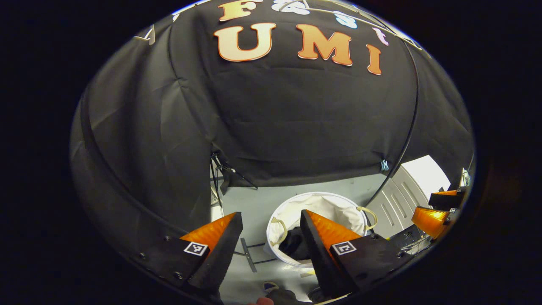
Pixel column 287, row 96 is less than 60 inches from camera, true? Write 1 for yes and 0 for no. 1
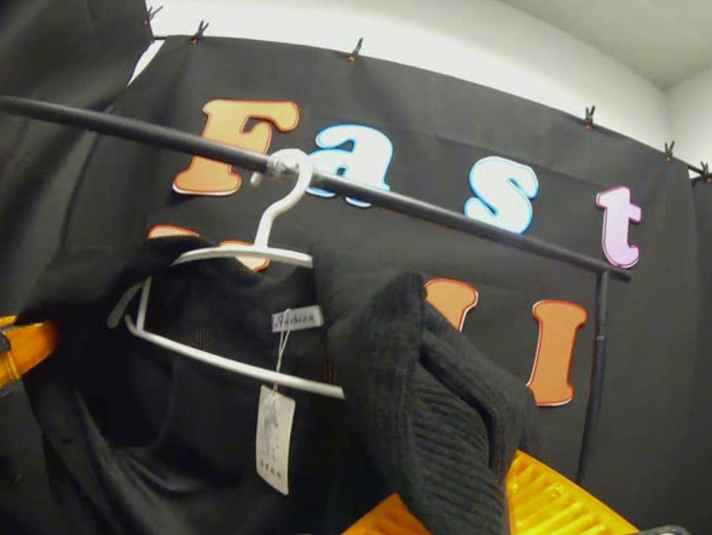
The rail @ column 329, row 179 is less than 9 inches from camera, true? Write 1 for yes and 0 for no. 0
